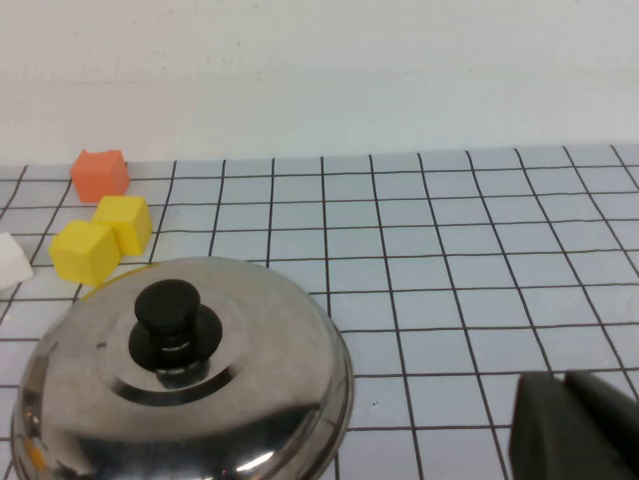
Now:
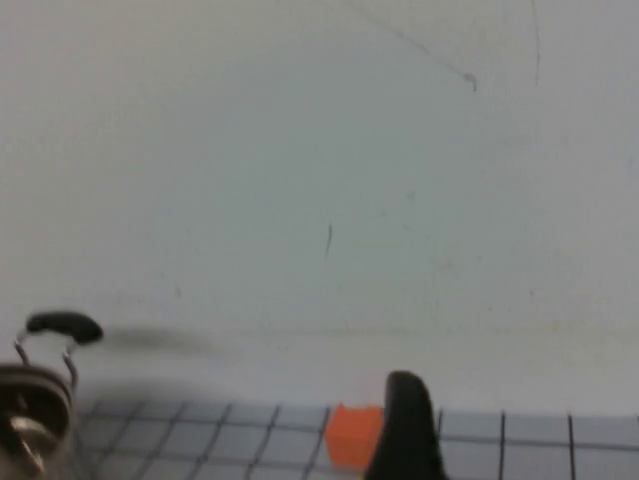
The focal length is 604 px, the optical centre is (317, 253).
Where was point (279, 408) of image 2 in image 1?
[27, 166]
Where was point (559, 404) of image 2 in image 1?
[265, 148]
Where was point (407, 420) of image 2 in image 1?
on the gripper
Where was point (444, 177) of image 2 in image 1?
out of view
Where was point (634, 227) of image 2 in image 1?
out of view
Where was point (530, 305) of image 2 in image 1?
[238, 58]
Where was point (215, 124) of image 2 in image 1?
out of view
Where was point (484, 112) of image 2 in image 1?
out of view
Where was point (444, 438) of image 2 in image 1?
[177, 178]
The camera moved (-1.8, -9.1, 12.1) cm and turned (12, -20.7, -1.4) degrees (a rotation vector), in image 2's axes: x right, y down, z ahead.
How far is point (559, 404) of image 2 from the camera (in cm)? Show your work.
Same point in image 1: (265, 148)
Lens distortion: small
Corrected for the turn = (265, 148) rotated by (-12, 20.7, 1.4) degrees = (489, 277)
Disparity in y = 277 - 404 = -127 px
Pixels from centre = 277 - 253 = 24 px
Depth = (focal length * move down - pixels from centre * move ahead) / disparity = (604 * (-9.1) - 24 * 12.1) / (-127) = (-5496.4 - 290.4) / (-127) = -5786.8 / (-127) = 45.6 cm
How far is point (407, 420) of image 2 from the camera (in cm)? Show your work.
Same point in image 1: it moves with the camera, so can't triangulate
Estimated depth: about 9.6 cm
